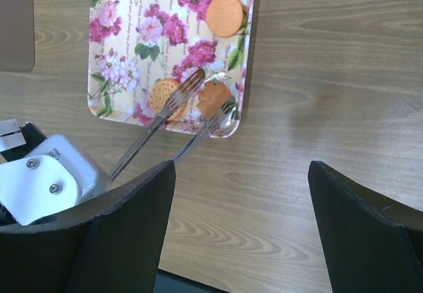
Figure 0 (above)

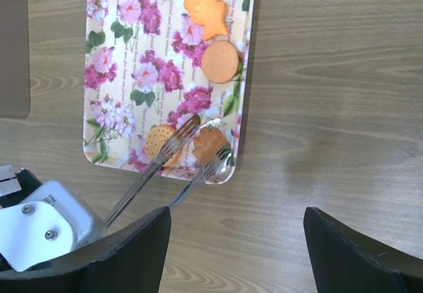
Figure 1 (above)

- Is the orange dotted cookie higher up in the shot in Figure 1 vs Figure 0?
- No.
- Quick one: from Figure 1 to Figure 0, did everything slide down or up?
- Up.
